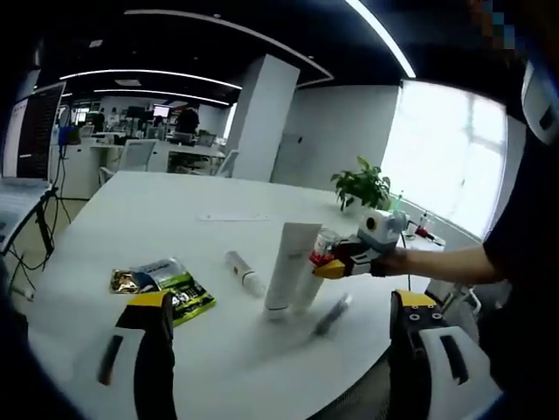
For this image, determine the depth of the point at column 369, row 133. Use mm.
Roughly 2469 millimeters.
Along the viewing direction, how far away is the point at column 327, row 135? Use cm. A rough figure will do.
I'd estimate 314 centimeters.
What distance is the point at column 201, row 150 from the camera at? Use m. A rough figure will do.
I'd estimate 2.57 meters.
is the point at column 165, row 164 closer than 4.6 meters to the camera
yes
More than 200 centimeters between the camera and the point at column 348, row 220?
no
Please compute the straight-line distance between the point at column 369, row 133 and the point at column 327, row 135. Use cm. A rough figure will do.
Looks like 88 centimeters.
